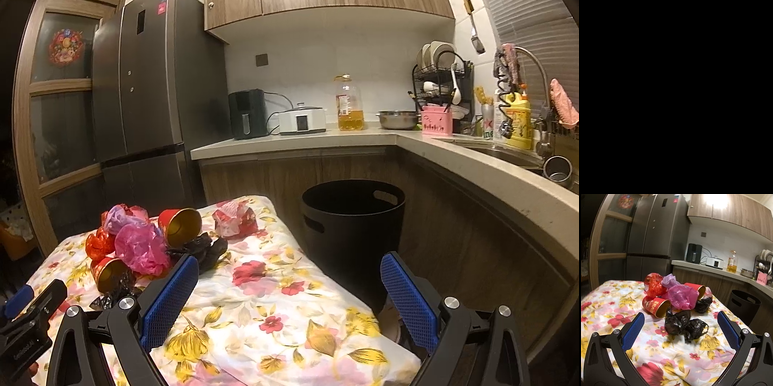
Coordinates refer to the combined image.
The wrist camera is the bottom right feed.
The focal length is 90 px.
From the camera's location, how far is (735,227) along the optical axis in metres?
0.879

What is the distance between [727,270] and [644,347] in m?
1.386

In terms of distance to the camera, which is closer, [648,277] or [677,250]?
[648,277]

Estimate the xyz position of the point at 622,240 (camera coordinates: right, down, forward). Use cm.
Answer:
(-85.0, -76.3, 104.8)

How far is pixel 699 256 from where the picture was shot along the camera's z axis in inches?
49.86

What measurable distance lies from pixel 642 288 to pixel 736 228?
153.5 cm

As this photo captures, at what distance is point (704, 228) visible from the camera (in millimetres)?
1266

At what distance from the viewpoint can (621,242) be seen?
1.046 metres

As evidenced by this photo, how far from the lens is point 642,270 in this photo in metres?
1.088

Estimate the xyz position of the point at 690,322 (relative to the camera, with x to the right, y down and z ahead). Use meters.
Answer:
(0.036, 0.089, 0.236)

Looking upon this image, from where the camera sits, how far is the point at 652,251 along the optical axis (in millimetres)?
970

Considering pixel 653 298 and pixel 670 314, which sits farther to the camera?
pixel 653 298

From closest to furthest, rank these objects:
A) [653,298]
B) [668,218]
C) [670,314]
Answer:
[670,314] < [653,298] < [668,218]

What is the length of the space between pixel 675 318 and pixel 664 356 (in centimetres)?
10.4

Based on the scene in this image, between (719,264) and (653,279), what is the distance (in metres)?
1.051

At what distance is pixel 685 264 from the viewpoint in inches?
39.88

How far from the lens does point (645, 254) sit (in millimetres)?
1011
